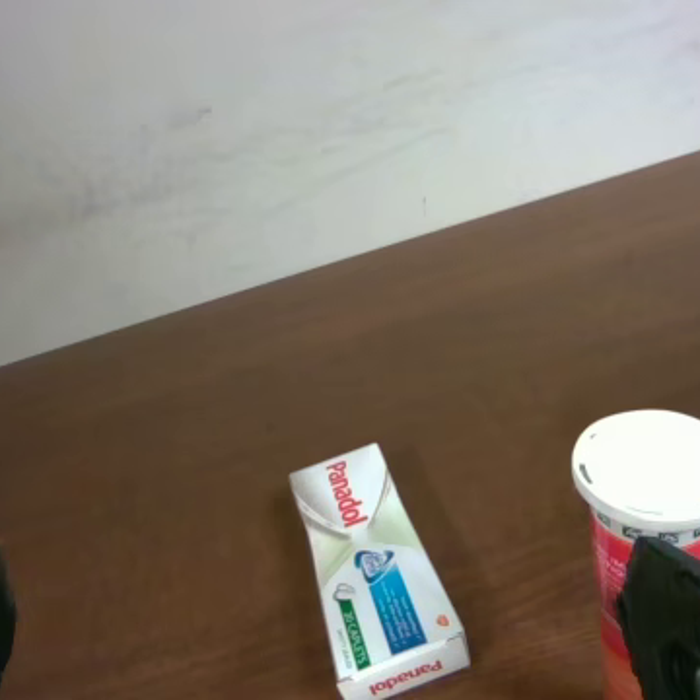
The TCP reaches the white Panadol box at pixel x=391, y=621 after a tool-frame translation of 2.7 cm right, 13.2 cm down and 10.5 cm forward.
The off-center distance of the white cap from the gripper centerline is 7.7 cm right.
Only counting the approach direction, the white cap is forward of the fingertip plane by 4.7 cm.
